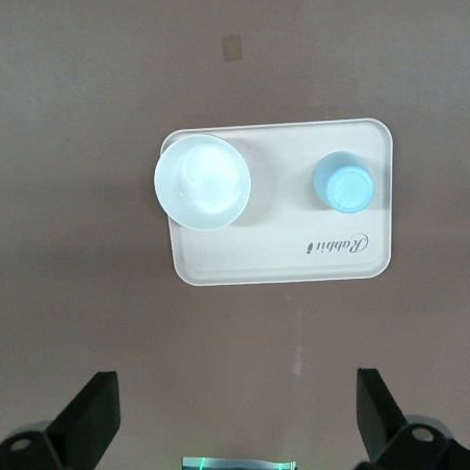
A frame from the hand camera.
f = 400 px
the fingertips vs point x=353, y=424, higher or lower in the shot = higher
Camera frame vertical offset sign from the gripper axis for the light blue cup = up
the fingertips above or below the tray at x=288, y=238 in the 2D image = below
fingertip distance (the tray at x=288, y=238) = 410 mm
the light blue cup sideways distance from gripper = right by 94 mm
